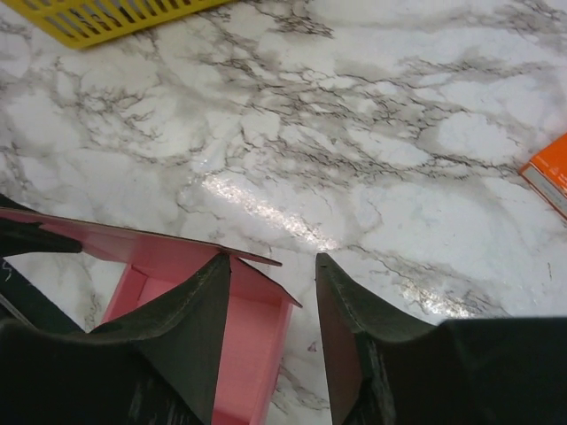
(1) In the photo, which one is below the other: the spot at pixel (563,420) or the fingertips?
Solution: In the photo, the spot at pixel (563,420) is below the fingertips.
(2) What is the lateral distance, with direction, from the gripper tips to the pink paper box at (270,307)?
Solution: Estimate: 0.2 inches left.
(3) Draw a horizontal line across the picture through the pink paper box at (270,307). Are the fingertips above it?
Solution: Yes.
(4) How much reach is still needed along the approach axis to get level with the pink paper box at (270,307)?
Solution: That'd be 1.2 inches.
